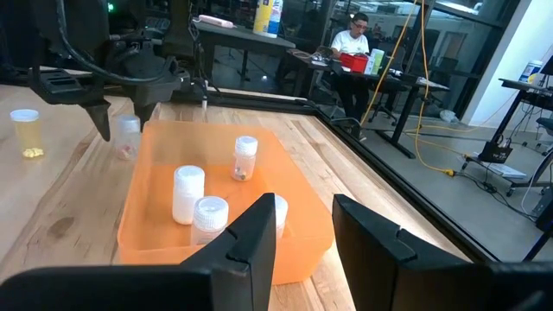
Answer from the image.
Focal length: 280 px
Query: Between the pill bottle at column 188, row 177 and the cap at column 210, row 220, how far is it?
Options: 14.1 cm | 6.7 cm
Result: 6.7 cm
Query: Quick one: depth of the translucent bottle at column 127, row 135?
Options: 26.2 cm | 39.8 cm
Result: 39.8 cm
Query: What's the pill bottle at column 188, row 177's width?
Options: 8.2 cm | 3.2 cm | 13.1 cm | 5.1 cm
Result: 3.2 cm
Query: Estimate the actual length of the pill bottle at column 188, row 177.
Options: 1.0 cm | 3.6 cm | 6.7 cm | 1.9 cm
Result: 6.7 cm
